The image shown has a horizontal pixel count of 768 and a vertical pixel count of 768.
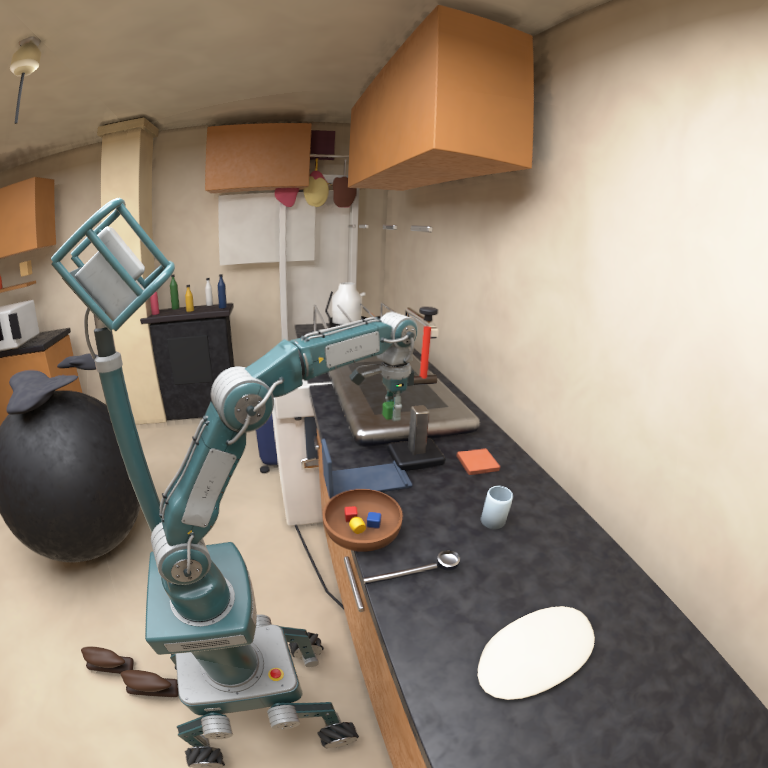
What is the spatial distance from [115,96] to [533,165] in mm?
2509

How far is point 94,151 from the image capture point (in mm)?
2264

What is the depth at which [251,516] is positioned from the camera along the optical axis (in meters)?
2.095

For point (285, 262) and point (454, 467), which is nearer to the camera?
point (454, 467)

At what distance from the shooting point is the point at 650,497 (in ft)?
3.149

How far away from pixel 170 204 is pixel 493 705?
3.773m

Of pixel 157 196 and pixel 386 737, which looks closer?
pixel 386 737

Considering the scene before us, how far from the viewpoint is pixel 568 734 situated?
0.399 m

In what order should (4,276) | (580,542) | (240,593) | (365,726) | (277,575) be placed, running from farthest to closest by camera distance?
(4,276)
(277,575)
(365,726)
(580,542)
(240,593)

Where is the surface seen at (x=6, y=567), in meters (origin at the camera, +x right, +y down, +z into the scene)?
(-2.276, 1.106, 1.252)

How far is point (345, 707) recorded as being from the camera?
3.594ft

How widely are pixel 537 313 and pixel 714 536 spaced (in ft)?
3.618

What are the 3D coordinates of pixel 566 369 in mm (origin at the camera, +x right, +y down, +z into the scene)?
(709, -56, 1350)

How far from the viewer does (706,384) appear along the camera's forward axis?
0.765 metres

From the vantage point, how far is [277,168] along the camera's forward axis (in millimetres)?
2595

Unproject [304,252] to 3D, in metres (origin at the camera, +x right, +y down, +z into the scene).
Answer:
(-0.702, -1.161, 3.149)

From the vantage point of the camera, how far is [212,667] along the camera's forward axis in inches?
28.70

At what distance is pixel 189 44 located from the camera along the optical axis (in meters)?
1.120

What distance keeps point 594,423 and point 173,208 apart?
3506mm

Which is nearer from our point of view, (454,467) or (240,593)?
(240,593)

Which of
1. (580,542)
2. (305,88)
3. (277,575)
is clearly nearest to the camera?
(580,542)

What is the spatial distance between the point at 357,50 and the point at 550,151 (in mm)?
1156

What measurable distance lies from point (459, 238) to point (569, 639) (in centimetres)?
203.1
